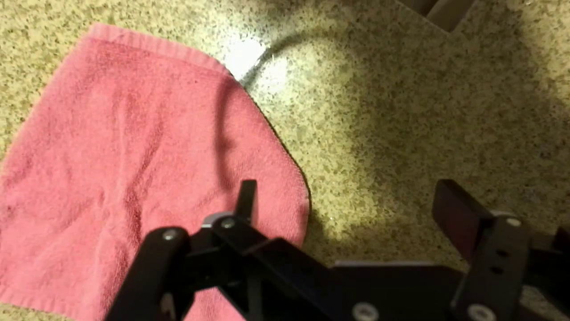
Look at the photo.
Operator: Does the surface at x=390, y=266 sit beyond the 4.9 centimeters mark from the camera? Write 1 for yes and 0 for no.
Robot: 1
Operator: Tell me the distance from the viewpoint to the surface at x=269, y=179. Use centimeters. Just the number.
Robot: 27.9
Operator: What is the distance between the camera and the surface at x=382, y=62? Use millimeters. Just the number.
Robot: 268
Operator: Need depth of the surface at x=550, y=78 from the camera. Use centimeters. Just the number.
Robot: 25.9
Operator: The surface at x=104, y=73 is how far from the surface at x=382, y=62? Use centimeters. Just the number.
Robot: 23.5
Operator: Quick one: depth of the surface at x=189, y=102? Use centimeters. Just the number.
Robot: 27.8
